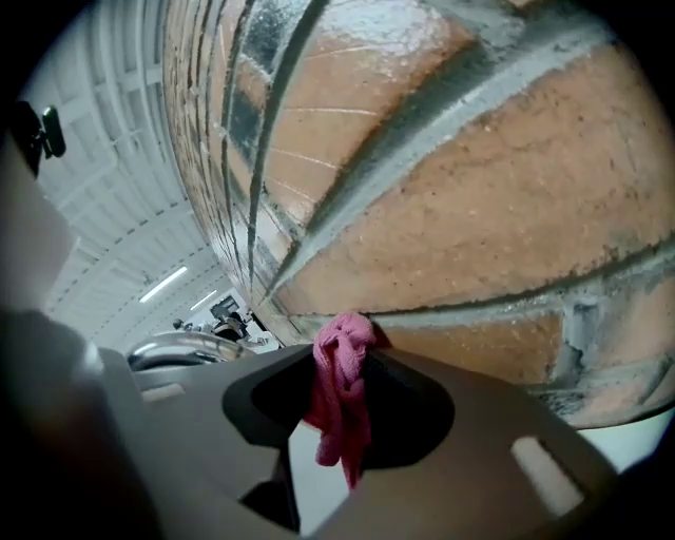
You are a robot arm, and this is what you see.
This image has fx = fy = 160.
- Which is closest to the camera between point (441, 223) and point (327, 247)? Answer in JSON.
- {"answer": "point (441, 223)"}
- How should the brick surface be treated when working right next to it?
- Move slowly and avoid scraping against it, since it is rough and hard.
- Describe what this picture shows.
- A wide-angle view from a gripper shows its jaws with a pink cloth between them, close to a brick-patterned surface, with a white ribbed ceiling and lights in the background.
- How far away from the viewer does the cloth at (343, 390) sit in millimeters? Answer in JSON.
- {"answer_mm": 79}
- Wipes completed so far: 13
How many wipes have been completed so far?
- 13 wipes
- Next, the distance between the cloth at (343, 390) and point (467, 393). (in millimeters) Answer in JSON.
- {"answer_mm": 65}
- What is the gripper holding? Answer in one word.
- Cloth
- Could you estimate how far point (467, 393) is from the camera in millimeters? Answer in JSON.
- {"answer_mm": 40}
